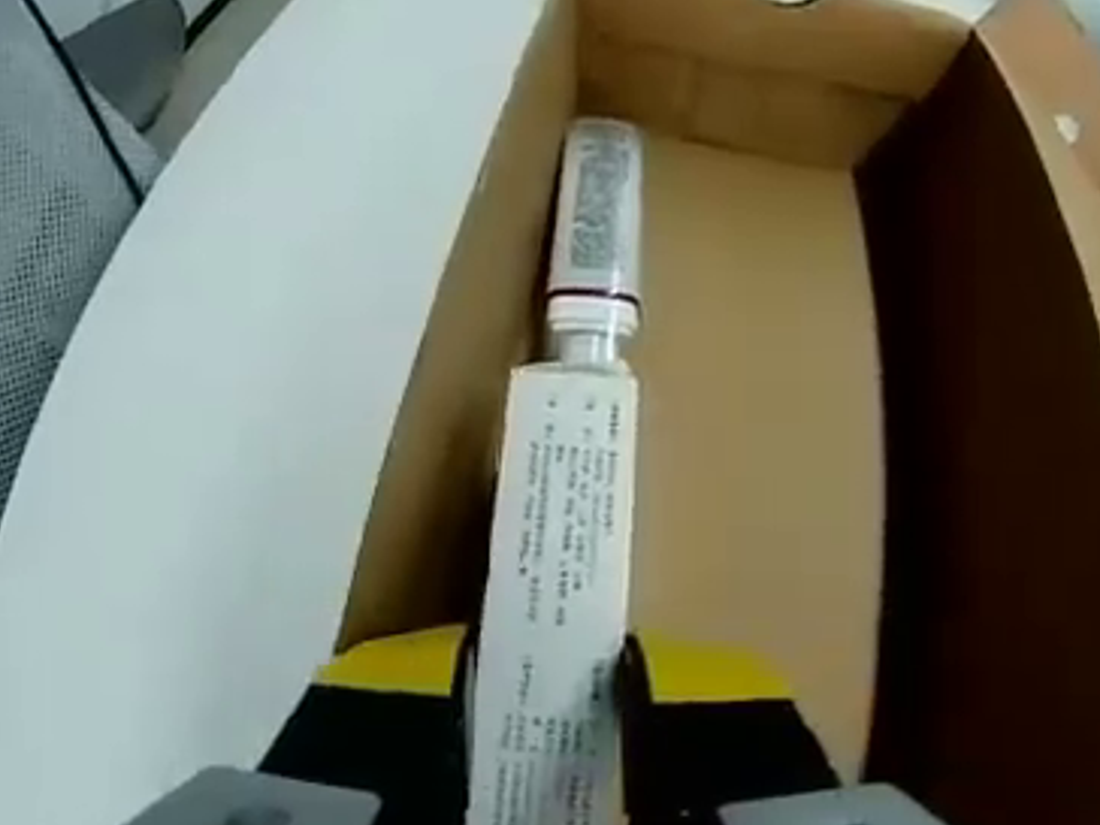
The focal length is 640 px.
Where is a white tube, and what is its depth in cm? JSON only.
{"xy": [596, 219], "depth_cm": 20.0}
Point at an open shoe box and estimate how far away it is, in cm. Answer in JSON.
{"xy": [1059, 460], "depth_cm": 11.9}
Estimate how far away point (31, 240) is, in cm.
21.7
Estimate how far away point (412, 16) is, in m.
0.321
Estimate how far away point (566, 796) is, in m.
0.090
